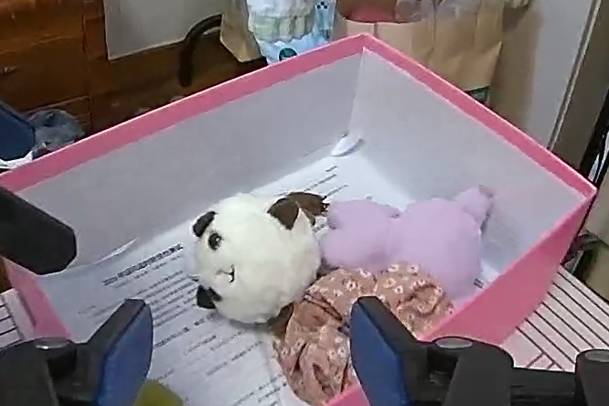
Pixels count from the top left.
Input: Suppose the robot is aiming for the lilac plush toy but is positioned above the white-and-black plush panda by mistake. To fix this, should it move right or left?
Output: right
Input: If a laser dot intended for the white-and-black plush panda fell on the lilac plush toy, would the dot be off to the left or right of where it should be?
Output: right
